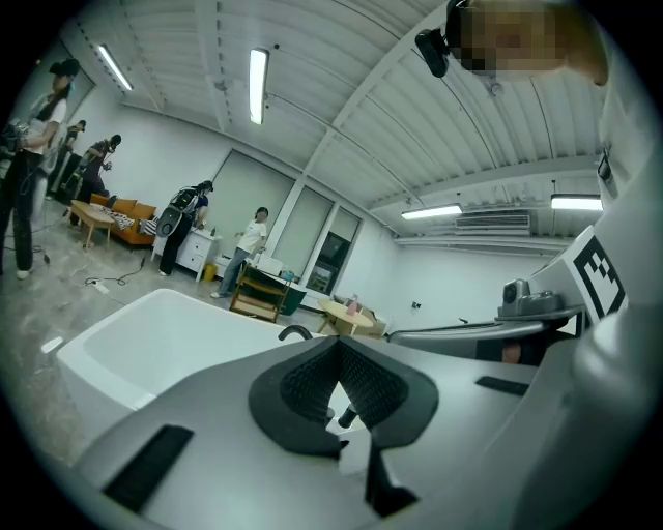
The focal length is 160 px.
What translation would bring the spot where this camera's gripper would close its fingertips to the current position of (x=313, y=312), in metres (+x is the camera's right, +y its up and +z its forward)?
(-0.462, -1.036, 3.328)

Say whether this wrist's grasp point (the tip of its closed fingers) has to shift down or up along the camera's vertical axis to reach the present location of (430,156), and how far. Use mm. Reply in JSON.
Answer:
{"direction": "up", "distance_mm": 1426}

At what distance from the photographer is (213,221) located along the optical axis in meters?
2.490

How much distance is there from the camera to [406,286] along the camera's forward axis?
12.260 ft

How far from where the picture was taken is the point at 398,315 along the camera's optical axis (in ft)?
11.862

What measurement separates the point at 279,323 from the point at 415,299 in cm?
299.0

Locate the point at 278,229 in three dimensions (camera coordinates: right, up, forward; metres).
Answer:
(-1.102, 0.693, 2.991)

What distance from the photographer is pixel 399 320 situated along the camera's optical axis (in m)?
3.529

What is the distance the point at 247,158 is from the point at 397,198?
3078mm

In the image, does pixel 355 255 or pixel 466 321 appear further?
pixel 355 255

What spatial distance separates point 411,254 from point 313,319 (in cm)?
299.0

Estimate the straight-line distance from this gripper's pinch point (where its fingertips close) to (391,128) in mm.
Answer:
2259

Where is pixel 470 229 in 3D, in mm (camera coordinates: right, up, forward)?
(2477, 628, 2272)

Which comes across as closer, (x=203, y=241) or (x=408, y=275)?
(x=203, y=241)

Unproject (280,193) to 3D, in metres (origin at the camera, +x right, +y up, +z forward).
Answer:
(-1.105, 1.475, 3.004)

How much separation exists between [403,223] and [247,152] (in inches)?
151.01

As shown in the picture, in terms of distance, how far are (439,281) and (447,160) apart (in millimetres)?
2452

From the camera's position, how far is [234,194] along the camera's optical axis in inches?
102.65

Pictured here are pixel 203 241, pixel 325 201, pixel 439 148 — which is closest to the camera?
pixel 439 148

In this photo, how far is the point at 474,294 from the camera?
2.323 metres

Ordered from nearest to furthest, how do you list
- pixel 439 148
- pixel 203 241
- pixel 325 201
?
pixel 439 148
pixel 203 241
pixel 325 201

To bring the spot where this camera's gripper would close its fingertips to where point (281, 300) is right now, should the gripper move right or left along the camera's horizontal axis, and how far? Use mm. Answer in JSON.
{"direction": "left", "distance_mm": 765}

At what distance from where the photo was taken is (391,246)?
13.799ft

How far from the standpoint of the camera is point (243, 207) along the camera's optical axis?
2725mm

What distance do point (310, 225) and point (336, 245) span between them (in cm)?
77.1

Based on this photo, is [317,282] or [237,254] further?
[317,282]

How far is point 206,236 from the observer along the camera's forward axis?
2.025 meters
